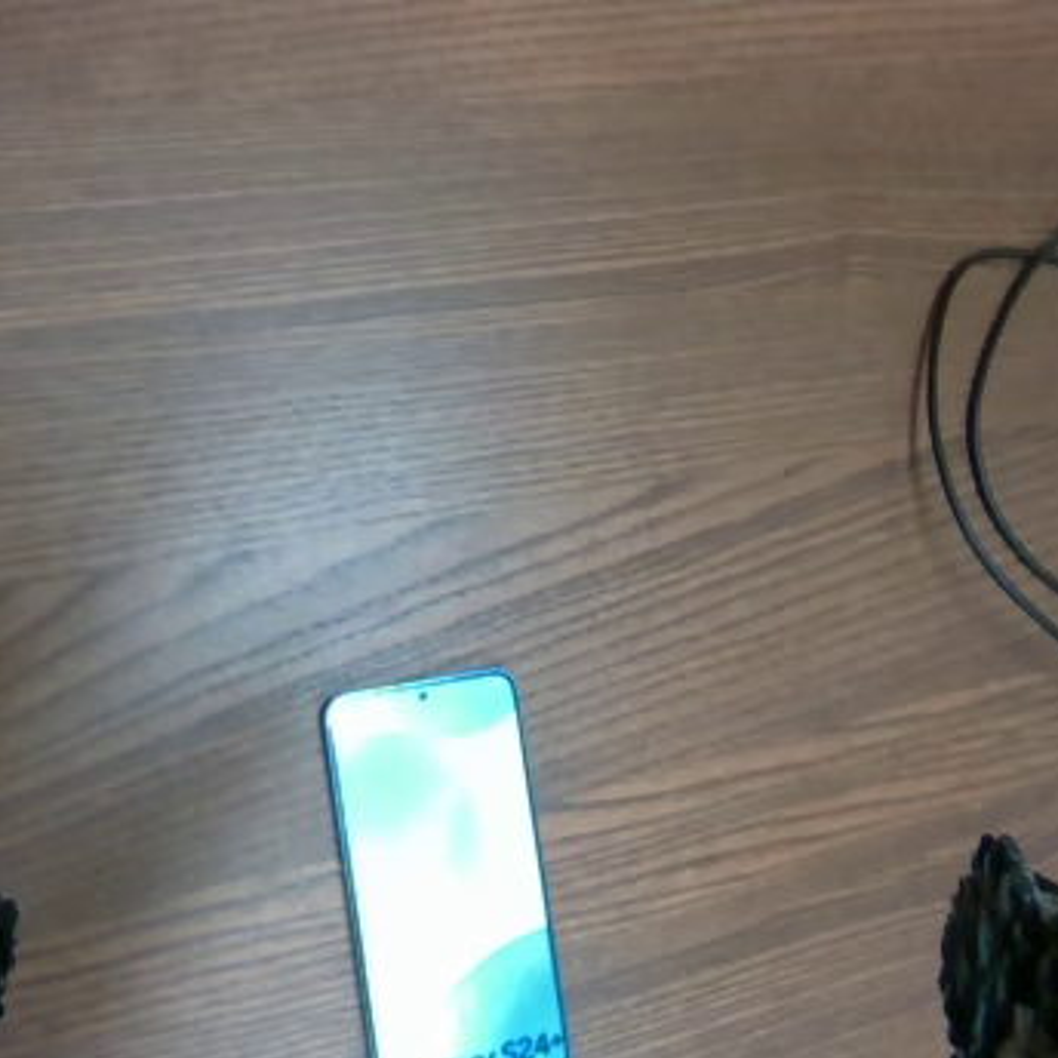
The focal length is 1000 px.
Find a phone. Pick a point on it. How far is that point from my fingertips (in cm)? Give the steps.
Where the fingertips would meet: at (480, 909), depth ≈ 9.5 cm
Phone: at (422, 739), depth ≈ 37.9 cm
Forward = object depth − fingertip depth = 37.9 − 9.5 = 28.4 cm
Right of the fingertips ≈ -2.5 cm
Down from the fingertips ≈ 3.6 cm
Total distance = √(forward² + right² + down²) = √(28.4² + (-2.5)² + 3.6²) = 28.7 cm
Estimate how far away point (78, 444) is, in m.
0.36
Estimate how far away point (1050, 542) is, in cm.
49.5
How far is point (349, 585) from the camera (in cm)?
38.5
